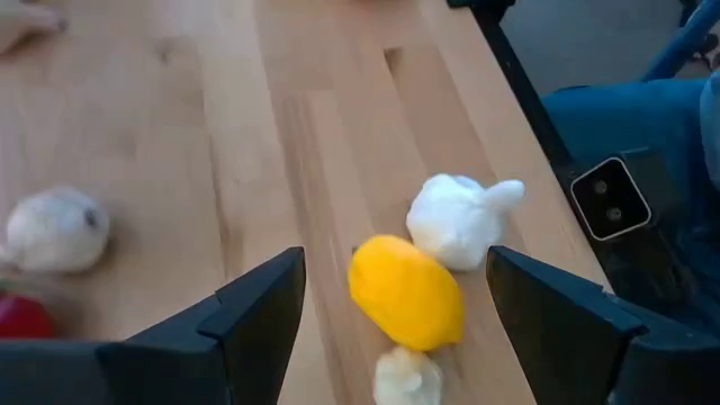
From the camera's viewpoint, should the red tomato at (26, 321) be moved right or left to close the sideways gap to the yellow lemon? right
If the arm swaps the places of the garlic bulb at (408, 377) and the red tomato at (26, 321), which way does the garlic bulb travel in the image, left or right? left
